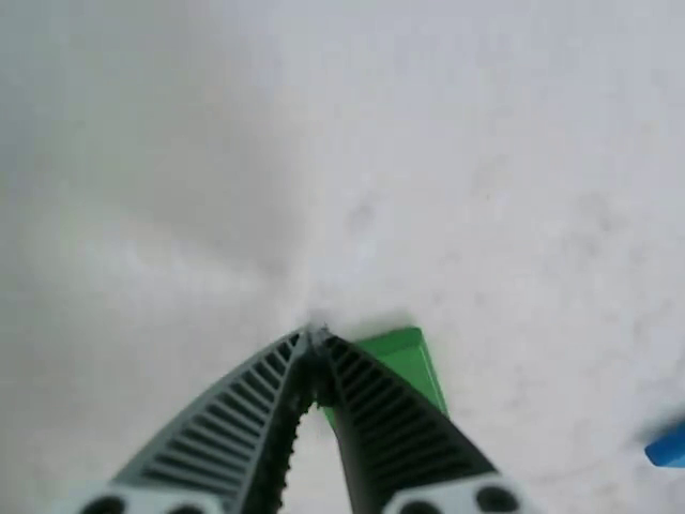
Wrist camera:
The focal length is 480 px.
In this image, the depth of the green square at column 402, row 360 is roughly 14.2 centimeters.
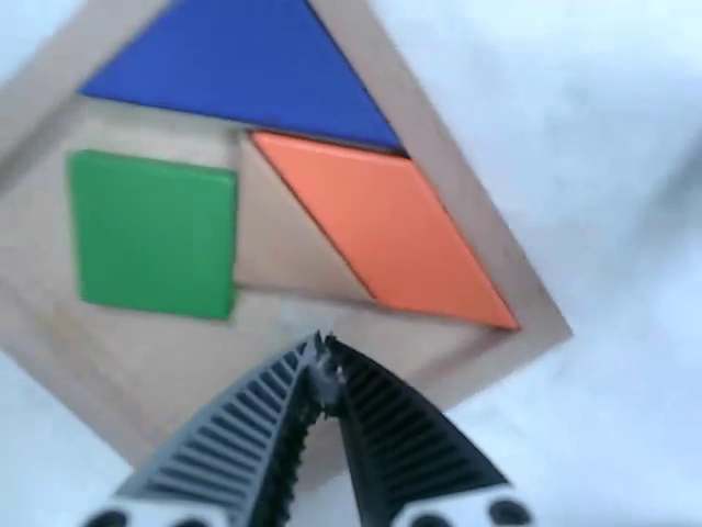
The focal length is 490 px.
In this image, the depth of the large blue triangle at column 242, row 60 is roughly 9.9 centimeters.
